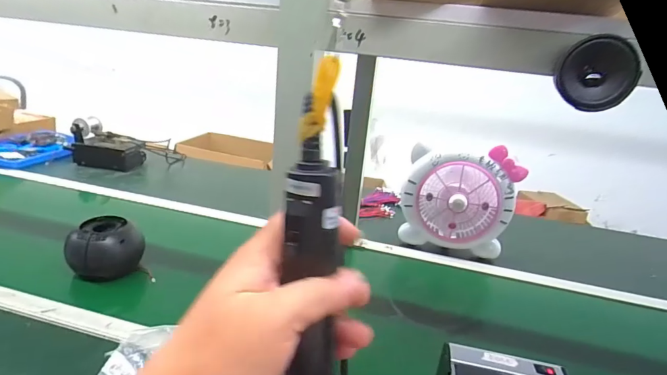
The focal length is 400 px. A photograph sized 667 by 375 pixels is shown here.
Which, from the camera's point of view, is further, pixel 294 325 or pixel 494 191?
pixel 494 191

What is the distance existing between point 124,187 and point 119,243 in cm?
51.9

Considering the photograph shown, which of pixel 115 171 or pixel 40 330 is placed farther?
pixel 115 171

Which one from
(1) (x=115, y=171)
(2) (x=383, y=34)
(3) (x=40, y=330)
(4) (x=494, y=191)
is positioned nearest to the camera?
(2) (x=383, y=34)

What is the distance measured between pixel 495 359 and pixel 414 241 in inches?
20.69

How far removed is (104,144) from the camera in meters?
1.292

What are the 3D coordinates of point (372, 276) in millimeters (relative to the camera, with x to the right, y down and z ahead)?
(103, 235, 1068)

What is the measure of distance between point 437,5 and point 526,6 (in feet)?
0.269

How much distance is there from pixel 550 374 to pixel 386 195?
0.798m

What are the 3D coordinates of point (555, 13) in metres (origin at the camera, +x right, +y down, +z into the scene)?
(0.210, -0.165, 0.382)

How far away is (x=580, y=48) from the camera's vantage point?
0.348m

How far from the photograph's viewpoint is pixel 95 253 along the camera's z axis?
0.721 m

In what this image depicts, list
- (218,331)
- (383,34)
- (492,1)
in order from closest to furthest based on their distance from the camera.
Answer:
(218,331) → (492,1) → (383,34)

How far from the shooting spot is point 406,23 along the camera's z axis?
16.38 inches

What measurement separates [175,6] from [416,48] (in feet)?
0.916

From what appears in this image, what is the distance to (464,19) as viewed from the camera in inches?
16.02

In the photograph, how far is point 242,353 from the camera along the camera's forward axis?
0.605 feet

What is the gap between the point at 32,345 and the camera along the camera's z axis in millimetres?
603

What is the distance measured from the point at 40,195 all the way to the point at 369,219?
1078 mm

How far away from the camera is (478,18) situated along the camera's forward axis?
0.403m

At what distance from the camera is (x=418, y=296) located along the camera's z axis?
1.067 m

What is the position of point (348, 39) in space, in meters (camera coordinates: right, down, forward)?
(0.016, -0.157, 0.428)

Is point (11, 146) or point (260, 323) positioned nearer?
point (260, 323)
